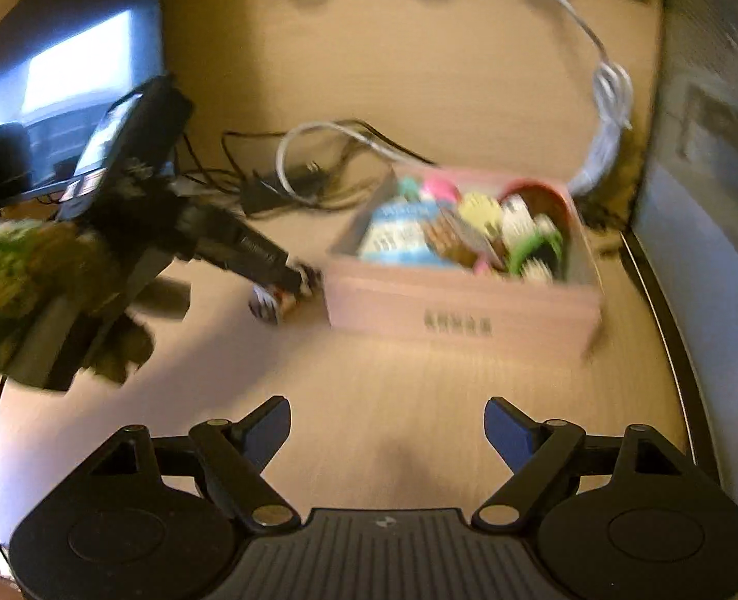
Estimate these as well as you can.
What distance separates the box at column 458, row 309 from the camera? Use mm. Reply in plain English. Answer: I'd estimate 265 mm.
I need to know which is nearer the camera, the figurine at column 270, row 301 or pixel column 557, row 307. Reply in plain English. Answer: It looks like pixel column 557, row 307 is nearer.
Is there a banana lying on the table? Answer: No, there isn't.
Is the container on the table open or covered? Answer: The container is open at the top.
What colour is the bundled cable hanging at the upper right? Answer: The bundled cable is white or light grey.
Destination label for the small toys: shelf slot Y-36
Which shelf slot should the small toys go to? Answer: The small toys should go to shelf slot Y-36.
